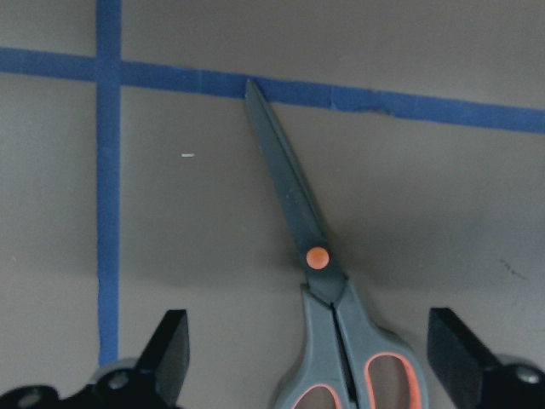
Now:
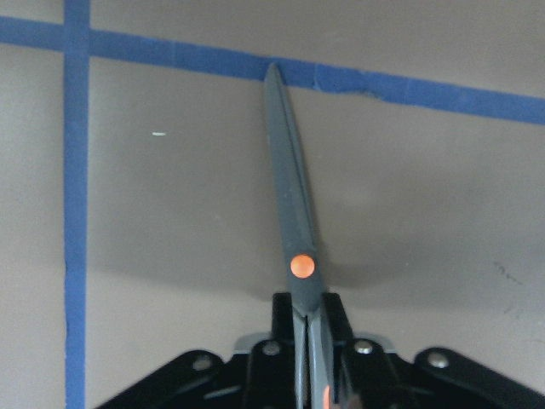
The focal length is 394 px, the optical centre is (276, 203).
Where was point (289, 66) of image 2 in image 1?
[307, 89]
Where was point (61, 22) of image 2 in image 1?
[94, 55]
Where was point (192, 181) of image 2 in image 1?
[219, 197]
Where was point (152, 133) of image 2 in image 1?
[182, 155]
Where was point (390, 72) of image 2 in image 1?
[400, 91]
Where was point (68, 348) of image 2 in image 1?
[105, 360]
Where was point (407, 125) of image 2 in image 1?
[417, 138]
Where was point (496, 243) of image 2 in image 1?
[501, 242]
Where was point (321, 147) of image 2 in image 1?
[339, 162]
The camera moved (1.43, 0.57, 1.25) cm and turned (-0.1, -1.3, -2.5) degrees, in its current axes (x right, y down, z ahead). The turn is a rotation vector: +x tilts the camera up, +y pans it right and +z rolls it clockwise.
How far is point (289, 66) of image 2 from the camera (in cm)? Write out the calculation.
Same point in image 1: (307, 89)
Lens distortion: small
With the camera's turn undone = (307, 89) rotated by (0.1, 1.3, 2.5) degrees = (321, 90)
Shift in x = 321 - 289 = 32 px
Pixels from centre = 321 - 276 = 45 px
Depth = (focal length · move right - pixels from centre · move ahead) / shift = (394 · 1.43 - 45 · 1.25) / 32 = (563.42 - 56.25) / 32 = 507.17 / 32 = 15.8 cm
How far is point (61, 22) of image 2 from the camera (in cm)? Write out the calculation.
Same point in image 1: (94, 55)
Lens distortion: small
With the camera's turn undone = (94, 55) rotated by (0.1, 1.3, 2.5) degrees = (111, 48)
Shift in x = 111 - 61 = 50 px
Pixels from centre = 111 - 276 = -165 px
Depth = (focal length · move right - pixels from centre · move ahead) / shift = (394 · 1.43 - (-165) · 1.25) / 50 = (563.42 - (-206.25)) / 50 = 769.67 / 50 = 15.4 cm
